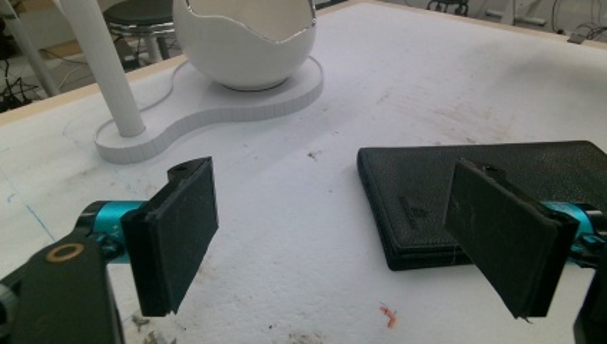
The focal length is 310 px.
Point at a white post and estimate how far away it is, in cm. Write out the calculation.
Location: (108, 76)
Endpoints: (92, 70), (118, 58)
Apparent size = √((118 - 92)² + (70 - 58)²) = 29 px
True size ≈ 2.0 cm
Depth = focal length · true size / apparent size = 310 · 2.0 / 29 = 21.4 cm
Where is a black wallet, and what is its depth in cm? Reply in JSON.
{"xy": [557, 169], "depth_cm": 22.1}
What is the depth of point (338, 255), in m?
0.187
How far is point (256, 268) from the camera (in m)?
0.180
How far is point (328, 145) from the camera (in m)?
0.273
